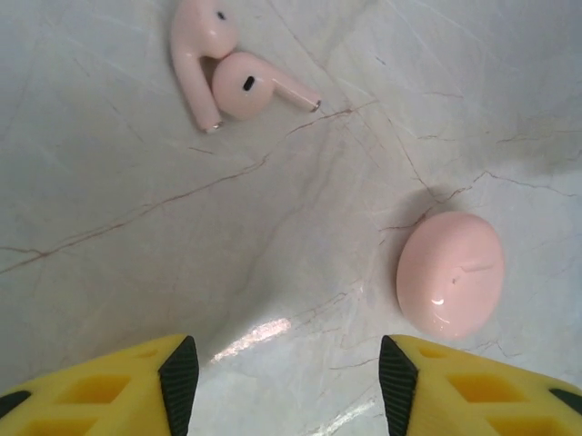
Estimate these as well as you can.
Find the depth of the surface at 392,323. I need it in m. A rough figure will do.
0.14 meters
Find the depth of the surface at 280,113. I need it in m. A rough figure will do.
0.11 meters
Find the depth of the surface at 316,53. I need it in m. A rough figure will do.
0.11 meters
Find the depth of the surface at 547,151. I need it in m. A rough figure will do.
0.19 meters
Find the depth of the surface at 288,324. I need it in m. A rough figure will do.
0.11 meters
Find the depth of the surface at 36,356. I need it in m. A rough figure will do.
0.08 meters
